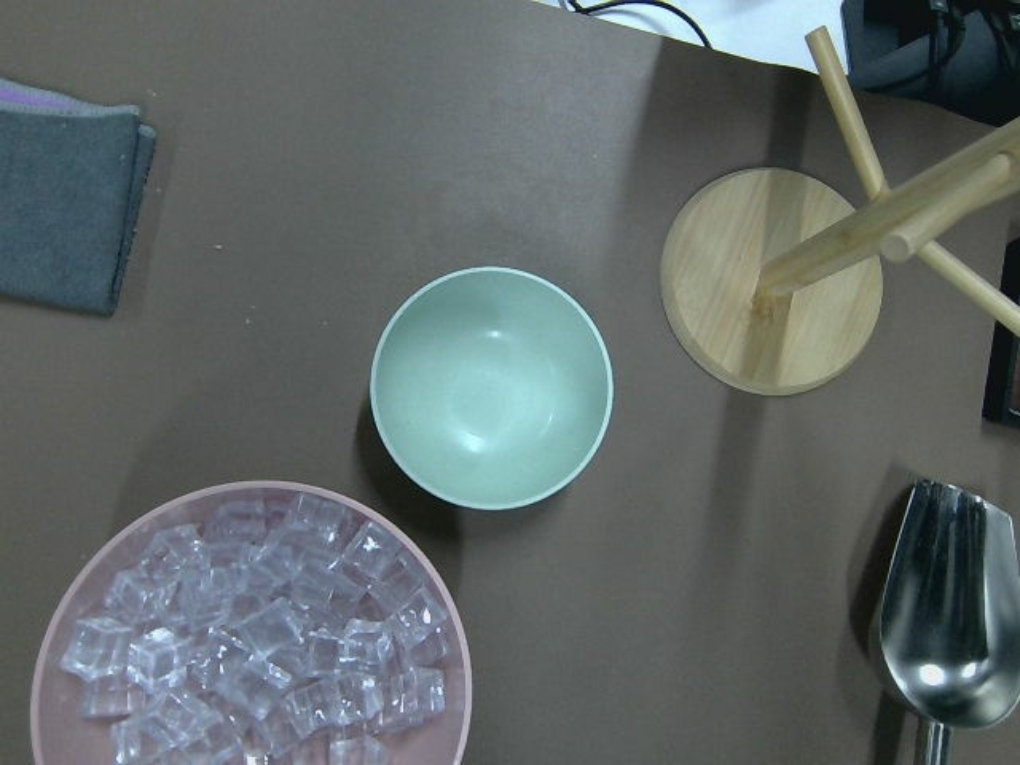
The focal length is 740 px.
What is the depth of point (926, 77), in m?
0.57
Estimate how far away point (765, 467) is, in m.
0.48
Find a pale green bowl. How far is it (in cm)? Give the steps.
Location: (490, 391)
Opposite edges: (370, 388), (612, 388)
Size in pixels = 612 - 370 = 242 px
Actual size ~ 13.4 cm
Distance from the camera = focal length * actual size / size in pixels = 740 * 13.4 / 242 = 41.0 cm
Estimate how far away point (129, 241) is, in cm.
44.7
